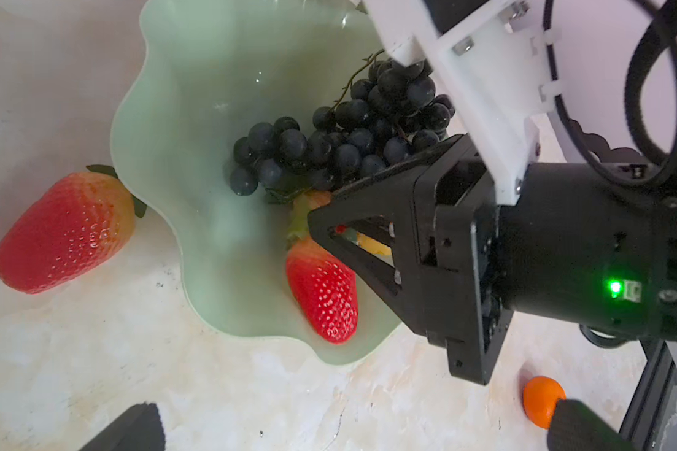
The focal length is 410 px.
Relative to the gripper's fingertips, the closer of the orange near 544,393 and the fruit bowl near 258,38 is the fruit bowl.
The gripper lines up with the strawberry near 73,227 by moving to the left.
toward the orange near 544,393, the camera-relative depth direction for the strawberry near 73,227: farther
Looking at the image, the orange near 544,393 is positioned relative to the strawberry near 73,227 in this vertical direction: down.
